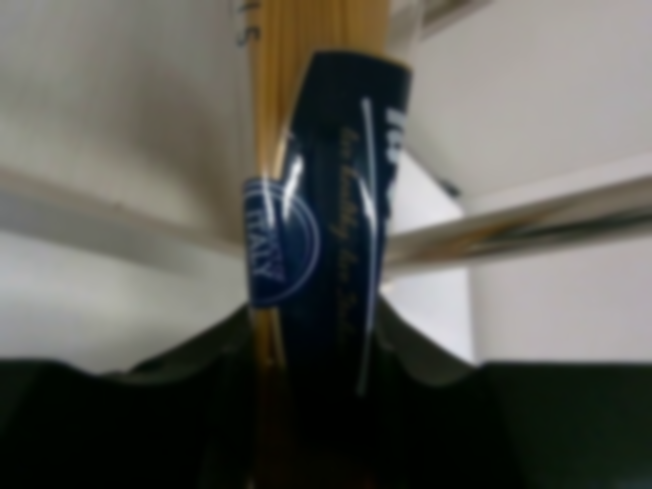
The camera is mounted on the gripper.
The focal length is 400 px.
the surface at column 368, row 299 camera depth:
9.9 cm
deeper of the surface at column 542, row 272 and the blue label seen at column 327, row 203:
The surface at column 542, row 272
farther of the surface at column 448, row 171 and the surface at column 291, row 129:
The surface at column 448, row 171
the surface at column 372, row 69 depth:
9.9 cm
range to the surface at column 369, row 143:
9.9 cm
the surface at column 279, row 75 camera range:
9.6 cm
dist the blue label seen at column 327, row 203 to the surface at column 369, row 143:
1.9 cm
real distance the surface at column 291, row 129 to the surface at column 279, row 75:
1.4 cm
